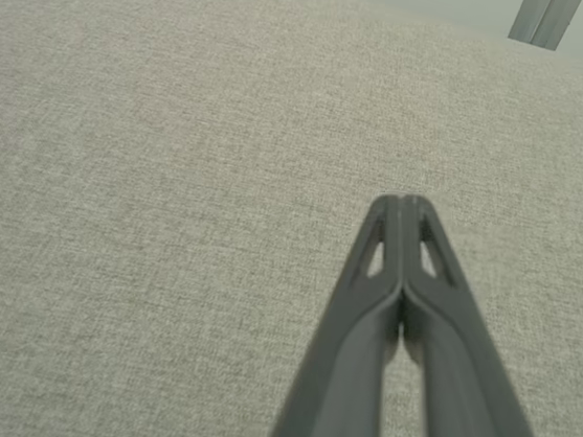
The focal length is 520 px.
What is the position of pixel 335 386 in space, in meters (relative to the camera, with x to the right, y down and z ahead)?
(0.006, 0.021, 0.064)

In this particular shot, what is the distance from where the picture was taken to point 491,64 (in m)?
0.338

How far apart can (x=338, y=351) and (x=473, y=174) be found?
0.655 ft

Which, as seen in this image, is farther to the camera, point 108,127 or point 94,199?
point 108,127

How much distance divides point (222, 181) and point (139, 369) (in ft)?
0.277

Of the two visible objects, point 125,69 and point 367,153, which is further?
point 125,69

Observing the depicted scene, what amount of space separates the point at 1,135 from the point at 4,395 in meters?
0.117

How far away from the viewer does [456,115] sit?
0.914 ft

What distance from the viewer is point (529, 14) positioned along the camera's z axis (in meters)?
0.644

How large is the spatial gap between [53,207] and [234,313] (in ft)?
0.270

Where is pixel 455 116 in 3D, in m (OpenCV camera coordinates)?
(0.095, -0.059, 0.278)

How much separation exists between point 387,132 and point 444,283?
0.638 ft

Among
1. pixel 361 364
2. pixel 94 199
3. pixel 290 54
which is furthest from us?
pixel 290 54

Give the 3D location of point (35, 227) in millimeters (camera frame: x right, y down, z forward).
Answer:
(-92, 3, 204)

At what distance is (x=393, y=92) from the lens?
0.287m

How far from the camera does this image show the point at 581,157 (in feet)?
0.874

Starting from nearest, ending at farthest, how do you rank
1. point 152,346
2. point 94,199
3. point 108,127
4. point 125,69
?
point 152,346 → point 94,199 → point 108,127 → point 125,69

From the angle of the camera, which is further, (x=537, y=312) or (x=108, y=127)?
(x=108, y=127)

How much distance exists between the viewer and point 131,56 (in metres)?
0.283

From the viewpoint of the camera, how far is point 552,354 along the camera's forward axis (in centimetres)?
18.3

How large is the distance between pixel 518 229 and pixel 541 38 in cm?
57.0

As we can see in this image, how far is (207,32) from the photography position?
31.0 cm

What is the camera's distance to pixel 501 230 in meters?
0.221
